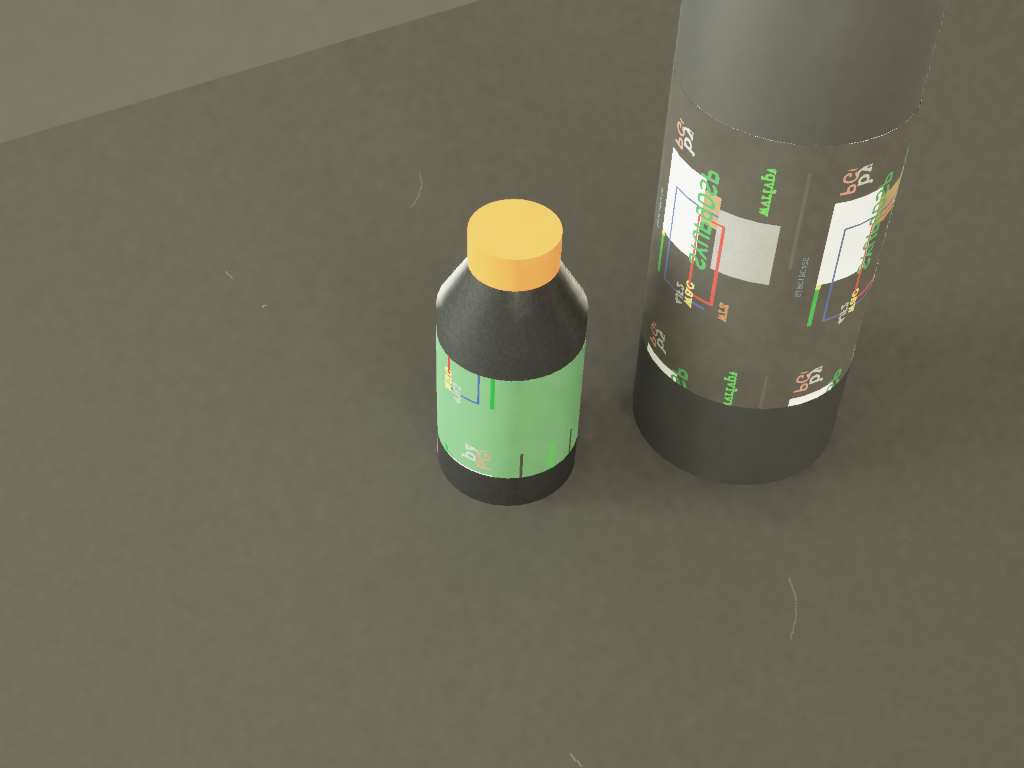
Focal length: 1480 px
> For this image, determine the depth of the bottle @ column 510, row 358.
18.6 inches
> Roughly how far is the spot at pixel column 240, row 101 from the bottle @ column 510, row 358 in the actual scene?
11.1 inches
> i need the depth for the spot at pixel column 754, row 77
16.4 inches
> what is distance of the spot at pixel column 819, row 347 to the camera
19.3 inches
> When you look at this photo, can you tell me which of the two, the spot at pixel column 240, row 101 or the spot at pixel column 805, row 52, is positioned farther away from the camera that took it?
the spot at pixel column 240, row 101
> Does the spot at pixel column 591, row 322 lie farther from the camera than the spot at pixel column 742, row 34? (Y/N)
Y
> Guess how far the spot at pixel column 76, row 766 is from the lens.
17.6 inches
